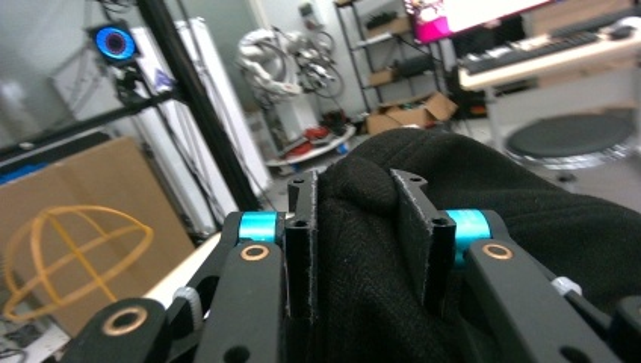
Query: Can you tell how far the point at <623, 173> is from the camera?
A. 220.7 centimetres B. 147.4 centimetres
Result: B
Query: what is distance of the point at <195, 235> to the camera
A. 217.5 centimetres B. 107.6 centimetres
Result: A
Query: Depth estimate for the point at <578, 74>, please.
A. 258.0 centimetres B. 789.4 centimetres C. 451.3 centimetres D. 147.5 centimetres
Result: D
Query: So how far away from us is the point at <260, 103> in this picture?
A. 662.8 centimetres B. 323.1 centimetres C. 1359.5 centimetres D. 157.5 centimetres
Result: B
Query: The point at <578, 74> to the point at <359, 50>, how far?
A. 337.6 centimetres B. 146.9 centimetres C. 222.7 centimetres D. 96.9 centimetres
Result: C
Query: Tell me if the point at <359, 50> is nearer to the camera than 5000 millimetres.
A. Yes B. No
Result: A
